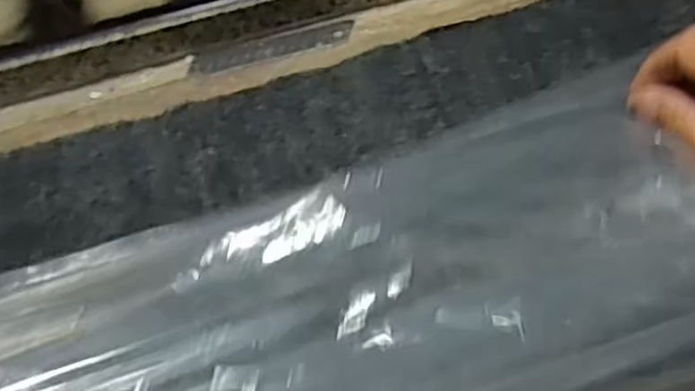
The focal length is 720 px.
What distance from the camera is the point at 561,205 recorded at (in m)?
0.345

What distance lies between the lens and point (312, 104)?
0.390m

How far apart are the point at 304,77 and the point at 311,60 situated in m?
0.013

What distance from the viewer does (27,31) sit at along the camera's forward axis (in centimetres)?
43.2

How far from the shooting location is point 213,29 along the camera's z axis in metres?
0.403

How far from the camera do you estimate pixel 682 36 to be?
1.126 feet

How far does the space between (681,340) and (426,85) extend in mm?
178

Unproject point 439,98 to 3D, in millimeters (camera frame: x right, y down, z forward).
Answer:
(50, -52, 386)

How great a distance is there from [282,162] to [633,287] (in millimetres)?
180

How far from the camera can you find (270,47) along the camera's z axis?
410mm

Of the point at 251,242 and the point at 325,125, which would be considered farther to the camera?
the point at 325,125

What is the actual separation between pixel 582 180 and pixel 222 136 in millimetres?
186

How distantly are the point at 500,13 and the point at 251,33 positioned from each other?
143 mm

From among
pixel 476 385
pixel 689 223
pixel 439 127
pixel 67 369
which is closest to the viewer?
pixel 67 369

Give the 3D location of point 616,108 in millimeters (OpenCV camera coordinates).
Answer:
(140, -45, 372)

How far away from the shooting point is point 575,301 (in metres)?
0.325

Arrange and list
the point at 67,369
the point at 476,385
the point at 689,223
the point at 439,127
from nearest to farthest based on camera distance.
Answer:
1. the point at 67,369
2. the point at 476,385
3. the point at 689,223
4. the point at 439,127

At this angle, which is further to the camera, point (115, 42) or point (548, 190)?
point (115, 42)

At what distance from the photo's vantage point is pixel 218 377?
10.63 inches

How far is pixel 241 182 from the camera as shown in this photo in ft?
1.206

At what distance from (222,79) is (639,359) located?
0.257 meters

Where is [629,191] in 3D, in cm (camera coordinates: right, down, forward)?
(13.8, -0.2, 34.9)

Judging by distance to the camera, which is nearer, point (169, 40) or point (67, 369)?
point (67, 369)
